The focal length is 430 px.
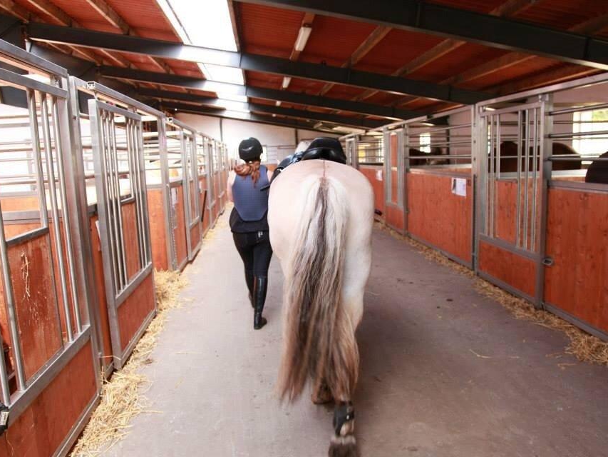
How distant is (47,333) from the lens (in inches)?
74.4

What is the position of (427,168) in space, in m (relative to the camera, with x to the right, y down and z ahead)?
(2.08, -1.01, 7.26)

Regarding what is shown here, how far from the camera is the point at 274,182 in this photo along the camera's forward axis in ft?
7.57

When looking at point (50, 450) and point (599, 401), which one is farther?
point (599, 401)

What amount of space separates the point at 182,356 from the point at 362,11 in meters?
3.90

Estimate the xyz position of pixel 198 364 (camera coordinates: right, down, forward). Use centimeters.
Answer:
(-67, 87, 277)

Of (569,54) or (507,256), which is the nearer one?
(507,256)

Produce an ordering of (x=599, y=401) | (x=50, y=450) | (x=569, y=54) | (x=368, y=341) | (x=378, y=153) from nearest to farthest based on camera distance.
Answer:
(x=50, y=450) < (x=599, y=401) < (x=368, y=341) < (x=569, y=54) < (x=378, y=153)

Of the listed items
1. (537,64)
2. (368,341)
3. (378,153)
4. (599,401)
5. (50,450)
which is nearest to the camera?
(50,450)

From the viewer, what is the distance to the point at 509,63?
6222 millimetres

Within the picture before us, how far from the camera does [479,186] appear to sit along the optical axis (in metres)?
4.55

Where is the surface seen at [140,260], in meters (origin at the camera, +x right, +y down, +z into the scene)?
(-1.21, 0.23, 3.22)

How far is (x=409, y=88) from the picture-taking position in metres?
8.18

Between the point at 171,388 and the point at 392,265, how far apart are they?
3.29 metres

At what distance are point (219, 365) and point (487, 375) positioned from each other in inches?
63.9

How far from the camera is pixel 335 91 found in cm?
1114

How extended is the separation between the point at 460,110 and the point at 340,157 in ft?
10.1

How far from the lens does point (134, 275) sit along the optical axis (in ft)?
9.98

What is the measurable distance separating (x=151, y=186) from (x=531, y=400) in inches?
156

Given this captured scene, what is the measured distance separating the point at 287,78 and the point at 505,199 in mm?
6912

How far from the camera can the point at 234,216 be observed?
333 centimetres

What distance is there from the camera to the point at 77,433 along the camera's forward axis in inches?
78.9

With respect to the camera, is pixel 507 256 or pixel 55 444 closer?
pixel 55 444
